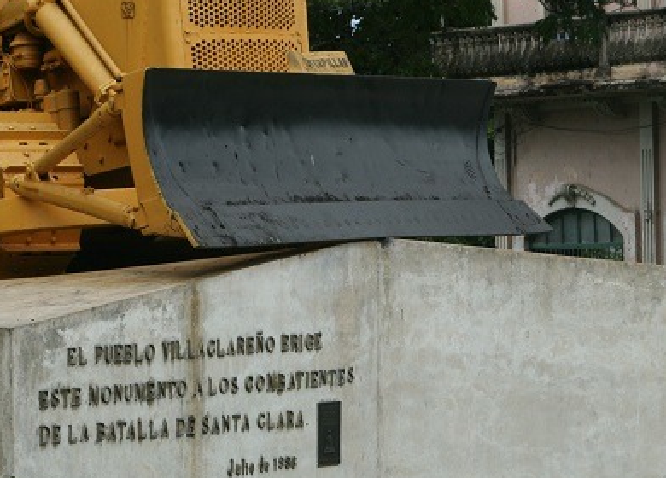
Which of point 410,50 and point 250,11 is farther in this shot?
point 410,50

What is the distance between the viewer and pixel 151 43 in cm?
1228

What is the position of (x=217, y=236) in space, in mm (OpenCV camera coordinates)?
(-570, -13, 10529)

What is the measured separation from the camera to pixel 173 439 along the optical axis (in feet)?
32.7

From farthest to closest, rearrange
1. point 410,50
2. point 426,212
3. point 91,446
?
1. point 410,50
2. point 426,212
3. point 91,446

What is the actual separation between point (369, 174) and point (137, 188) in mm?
1359

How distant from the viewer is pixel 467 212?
11.8m

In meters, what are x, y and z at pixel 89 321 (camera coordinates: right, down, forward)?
(-1.09, 0.37, 9.56)

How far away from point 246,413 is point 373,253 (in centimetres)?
113

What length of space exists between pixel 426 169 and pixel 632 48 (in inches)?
789

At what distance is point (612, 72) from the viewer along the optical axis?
31.5 metres

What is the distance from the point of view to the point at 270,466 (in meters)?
10.4

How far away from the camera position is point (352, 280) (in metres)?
10.7

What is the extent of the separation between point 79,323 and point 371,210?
221cm

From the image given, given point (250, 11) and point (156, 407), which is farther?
point (250, 11)

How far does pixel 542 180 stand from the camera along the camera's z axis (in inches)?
1317

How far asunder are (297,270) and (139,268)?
1.29m

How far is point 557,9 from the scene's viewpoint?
69.0ft

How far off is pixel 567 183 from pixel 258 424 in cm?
2315

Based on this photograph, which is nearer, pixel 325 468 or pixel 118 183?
pixel 325 468

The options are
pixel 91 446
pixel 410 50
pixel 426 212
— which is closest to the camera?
pixel 91 446

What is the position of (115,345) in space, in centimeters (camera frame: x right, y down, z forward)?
(-99, 49, 967)

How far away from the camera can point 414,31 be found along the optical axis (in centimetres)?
2098
